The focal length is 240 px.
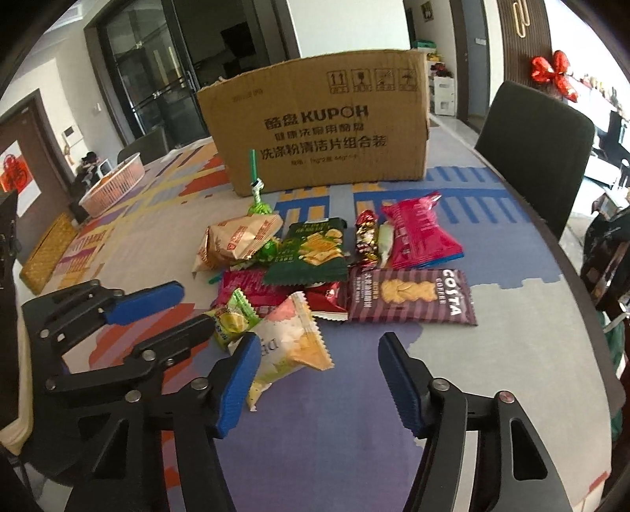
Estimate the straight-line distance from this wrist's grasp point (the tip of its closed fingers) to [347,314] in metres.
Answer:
0.028

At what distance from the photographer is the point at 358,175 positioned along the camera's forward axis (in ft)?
0.829

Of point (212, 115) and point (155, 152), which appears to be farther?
point (155, 152)

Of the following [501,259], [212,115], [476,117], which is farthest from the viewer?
[476,117]

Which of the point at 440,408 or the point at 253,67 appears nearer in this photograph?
the point at 440,408

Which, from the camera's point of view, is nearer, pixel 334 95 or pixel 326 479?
pixel 326 479

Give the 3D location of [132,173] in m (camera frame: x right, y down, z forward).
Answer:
(-0.536, -0.282, 0.501)

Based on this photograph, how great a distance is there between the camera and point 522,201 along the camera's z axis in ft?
0.651

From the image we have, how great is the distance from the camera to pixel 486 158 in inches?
22.43

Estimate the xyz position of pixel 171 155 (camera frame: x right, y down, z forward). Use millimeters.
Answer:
(-481, -379, 624)

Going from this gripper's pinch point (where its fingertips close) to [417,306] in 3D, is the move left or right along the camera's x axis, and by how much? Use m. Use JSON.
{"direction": "right", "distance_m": 0.062}

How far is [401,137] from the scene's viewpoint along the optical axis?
20.7cm

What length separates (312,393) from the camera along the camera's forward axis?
131mm

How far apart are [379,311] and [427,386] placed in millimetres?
76

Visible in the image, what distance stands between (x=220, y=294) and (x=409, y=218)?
155mm

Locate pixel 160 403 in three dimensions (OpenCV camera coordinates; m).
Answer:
(-0.056, 0.047, 0.063)

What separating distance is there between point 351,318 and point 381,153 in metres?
0.176

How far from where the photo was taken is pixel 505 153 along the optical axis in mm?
482

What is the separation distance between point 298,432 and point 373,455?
4.5 cm

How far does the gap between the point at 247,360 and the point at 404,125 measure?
9.28 inches

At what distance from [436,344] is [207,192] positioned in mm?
360

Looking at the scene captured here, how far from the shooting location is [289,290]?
0.542 ft

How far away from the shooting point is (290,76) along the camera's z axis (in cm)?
16.6

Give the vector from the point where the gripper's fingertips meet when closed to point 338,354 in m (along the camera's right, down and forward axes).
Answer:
(0.011, 0.015, 0.015)

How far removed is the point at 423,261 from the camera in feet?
0.553

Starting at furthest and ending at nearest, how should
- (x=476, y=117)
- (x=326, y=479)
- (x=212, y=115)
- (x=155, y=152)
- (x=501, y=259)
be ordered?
1. (x=476, y=117)
2. (x=155, y=152)
3. (x=212, y=115)
4. (x=501, y=259)
5. (x=326, y=479)

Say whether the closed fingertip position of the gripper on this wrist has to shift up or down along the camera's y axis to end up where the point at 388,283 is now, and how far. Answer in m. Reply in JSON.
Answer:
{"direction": "up", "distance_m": 0.028}
